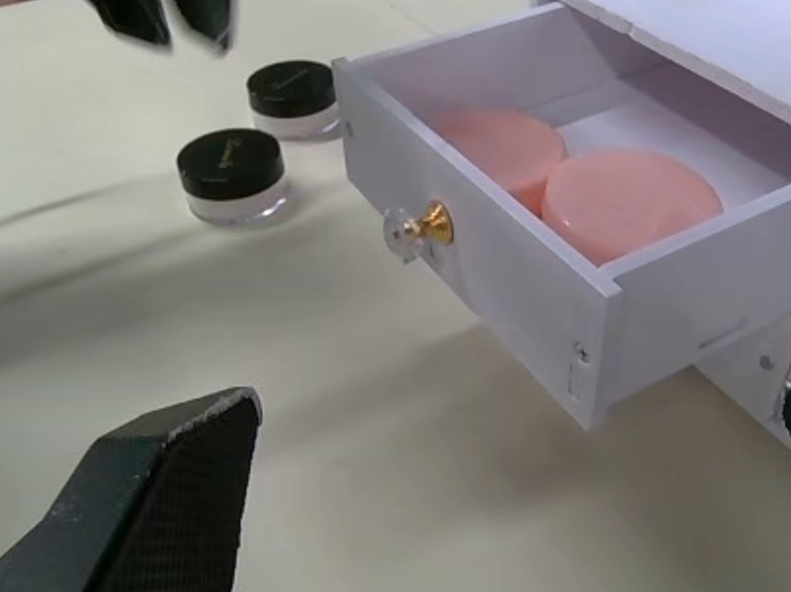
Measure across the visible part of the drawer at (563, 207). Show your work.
Physical span: about 15.6 cm
Opposite edges: (337, 87), (774, 320)
Span in pixels = sqrt((774 - 337)^2 + (320 - 87)^2) = 495 px
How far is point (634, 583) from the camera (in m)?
0.24
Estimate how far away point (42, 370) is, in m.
0.32
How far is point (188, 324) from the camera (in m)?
0.33
